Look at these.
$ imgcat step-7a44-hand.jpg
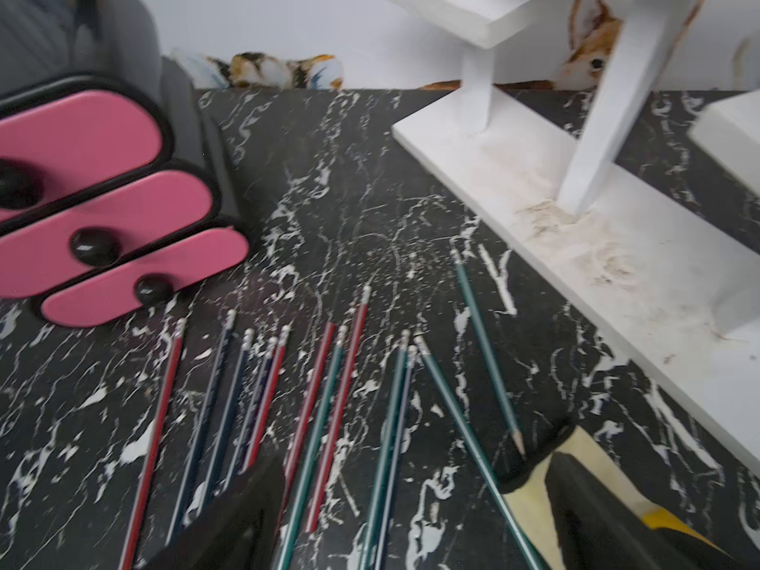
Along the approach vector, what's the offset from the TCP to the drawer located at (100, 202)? 18.0 centimetres
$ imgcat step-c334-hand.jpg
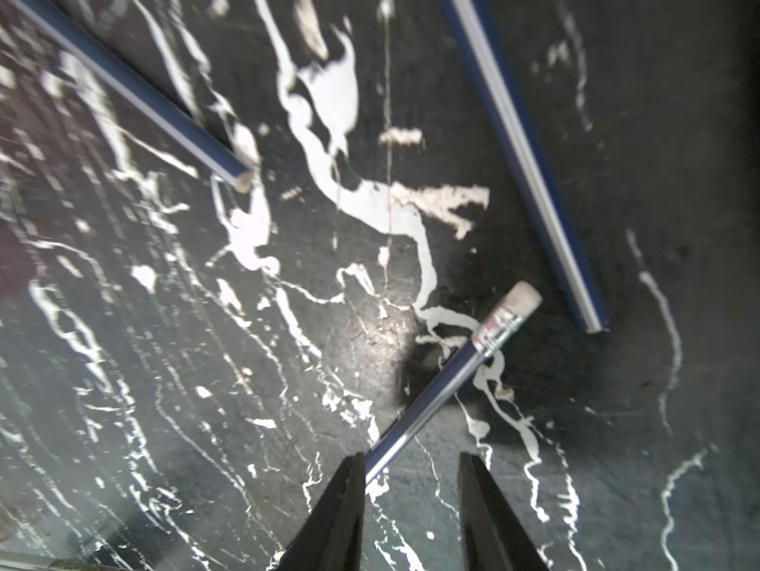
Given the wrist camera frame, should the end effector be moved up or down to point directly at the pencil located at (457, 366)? Up
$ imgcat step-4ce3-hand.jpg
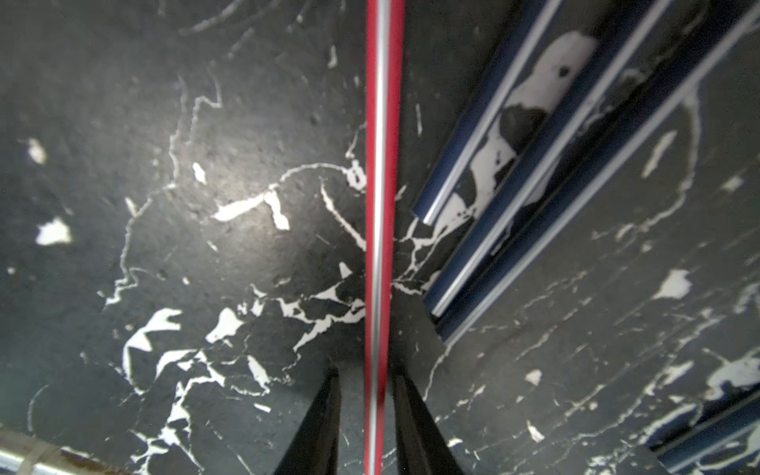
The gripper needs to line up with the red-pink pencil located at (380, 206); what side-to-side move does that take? Right 0.2 centimetres
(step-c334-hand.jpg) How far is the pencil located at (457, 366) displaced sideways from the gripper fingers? Right 1.2 centimetres
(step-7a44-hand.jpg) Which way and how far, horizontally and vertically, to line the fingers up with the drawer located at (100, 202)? Left 24.2 centimetres / up 3.5 centimetres
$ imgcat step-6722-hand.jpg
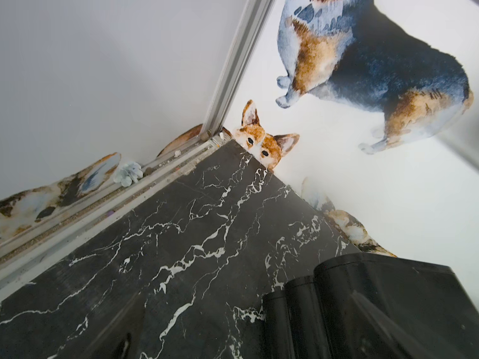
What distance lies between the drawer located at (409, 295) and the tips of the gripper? 17.9 centimetres
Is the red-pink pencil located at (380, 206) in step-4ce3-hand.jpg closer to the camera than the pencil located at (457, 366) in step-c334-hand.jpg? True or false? True
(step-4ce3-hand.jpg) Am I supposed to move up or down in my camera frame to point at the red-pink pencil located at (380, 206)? Up
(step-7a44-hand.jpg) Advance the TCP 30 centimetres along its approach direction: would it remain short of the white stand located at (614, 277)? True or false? False
